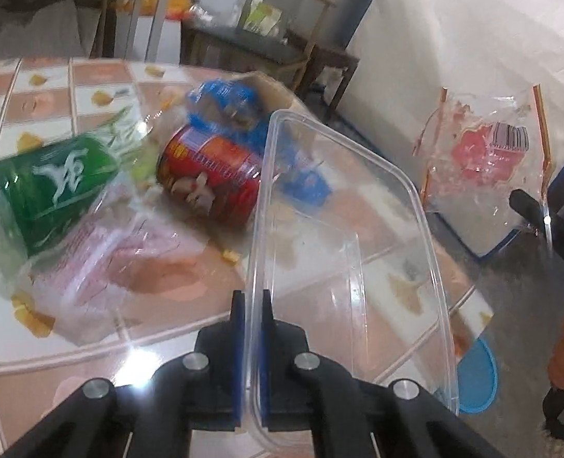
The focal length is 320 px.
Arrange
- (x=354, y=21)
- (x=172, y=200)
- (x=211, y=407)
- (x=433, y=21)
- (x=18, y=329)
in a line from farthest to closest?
1. (x=354, y=21)
2. (x=433, y=21)
3. (x=172, y=200)
4. (x=18, y=329)
5. (x=211, y=407)

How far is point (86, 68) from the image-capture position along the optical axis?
0.40 m

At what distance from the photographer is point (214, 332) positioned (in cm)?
9.4

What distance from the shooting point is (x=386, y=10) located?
1.48 m

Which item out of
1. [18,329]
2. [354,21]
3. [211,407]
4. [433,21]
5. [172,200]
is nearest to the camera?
[211,407]

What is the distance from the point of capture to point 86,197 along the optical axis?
18.3 centimetres

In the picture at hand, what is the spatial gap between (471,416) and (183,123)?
107.3cm

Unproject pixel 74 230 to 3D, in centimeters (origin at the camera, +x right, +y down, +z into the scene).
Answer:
(-13.9, 0.2, 18.3)

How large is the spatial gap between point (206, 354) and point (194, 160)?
178 mm

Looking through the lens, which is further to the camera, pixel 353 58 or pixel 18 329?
pixel 353 58

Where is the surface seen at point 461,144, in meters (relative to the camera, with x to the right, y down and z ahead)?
(0.161, -0.074, 0.245)

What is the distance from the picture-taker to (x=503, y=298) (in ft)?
4.06

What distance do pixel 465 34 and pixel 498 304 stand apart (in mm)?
1304

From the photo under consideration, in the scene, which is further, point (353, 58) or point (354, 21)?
point (354, 21)

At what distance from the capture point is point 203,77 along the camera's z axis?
0.50 metres

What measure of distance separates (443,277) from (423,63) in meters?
1.52

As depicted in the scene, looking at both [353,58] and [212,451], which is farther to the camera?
[353,58]

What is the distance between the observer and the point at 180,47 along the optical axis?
1.45 metres

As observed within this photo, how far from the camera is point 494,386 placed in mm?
575

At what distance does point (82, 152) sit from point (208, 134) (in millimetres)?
101

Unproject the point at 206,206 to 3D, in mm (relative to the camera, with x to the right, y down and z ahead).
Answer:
(-59, -17, 243)

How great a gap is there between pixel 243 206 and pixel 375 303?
140 millimetres

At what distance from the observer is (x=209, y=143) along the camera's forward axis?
23.7 cm
